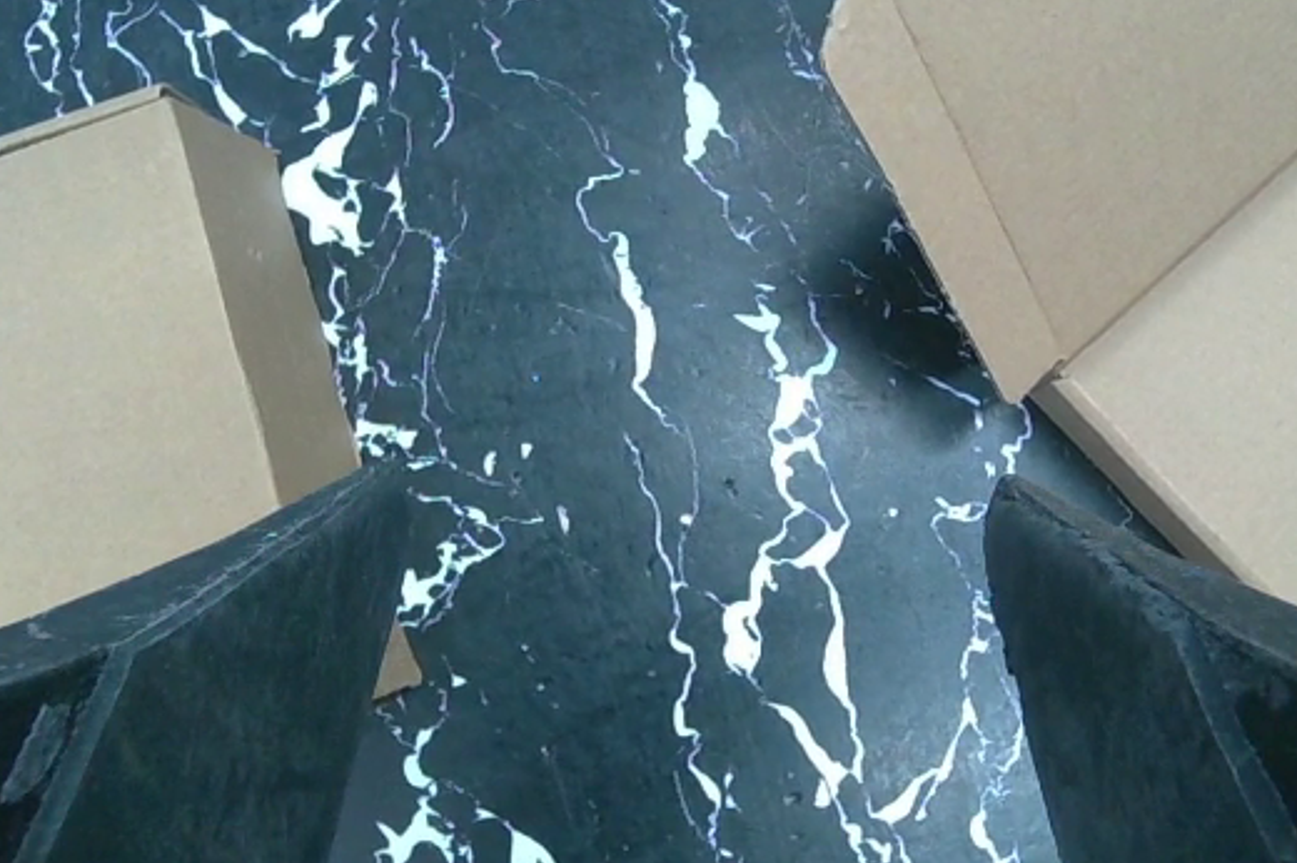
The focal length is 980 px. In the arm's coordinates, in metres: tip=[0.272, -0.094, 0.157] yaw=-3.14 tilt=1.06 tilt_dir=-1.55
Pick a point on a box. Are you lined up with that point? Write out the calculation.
Box: at (130, 390)
Where the gripper would land if lowered straight down: (714, 530)
Gap right in the image ≈ -0.154 m
Gap up in the image ≈ 0.034 m
Image right, in the arm's axes = (cos(yaw), sin(yaw)) = (cos(-3.14), sin(-3.14)) = (-1.000, -0.002)
Image up, in the arm's axes = (-sin(yaw), cos(yaw)) = (0.002, -1.000)
Move = gap right · image right + gap up · image up = -0.154 · (-1.000, -0.002) + 0.034 · (0.002, -1.000) = (0.154, -0.034) m
New position = tip + move = (0.272, -0.094) + (0.154, -0.034) = (0.426, -0.128) m
Distance to move = √(0.154² + (-0.034)²) = 0.158 m
Lined up (within 0.02 m)? 0.158 ≥ 0.02, so no
